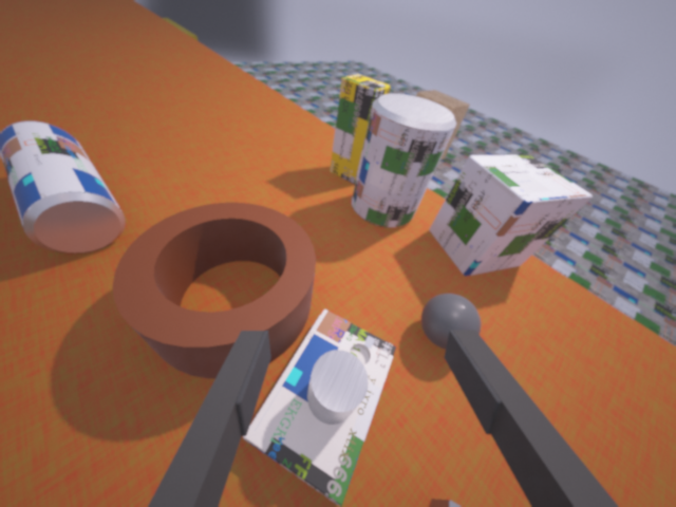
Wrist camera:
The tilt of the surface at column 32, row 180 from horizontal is 19°.
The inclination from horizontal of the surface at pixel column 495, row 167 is 0°.
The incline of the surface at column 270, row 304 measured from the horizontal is 0°.
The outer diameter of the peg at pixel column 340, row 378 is 28 mm.
